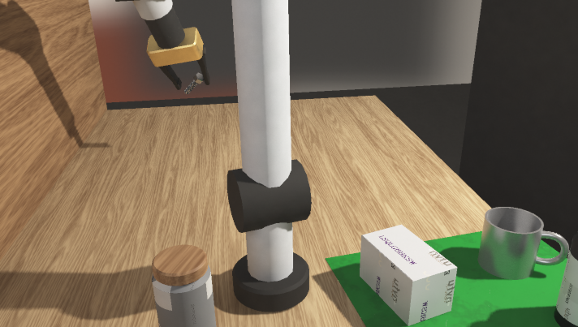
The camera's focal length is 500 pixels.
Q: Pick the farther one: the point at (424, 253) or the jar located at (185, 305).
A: the point at (424, 253)
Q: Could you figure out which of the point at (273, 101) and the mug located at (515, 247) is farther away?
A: the mug located at (515, 247)
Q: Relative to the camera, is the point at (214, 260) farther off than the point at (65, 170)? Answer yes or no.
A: no
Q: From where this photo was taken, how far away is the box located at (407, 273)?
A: ~61 cm
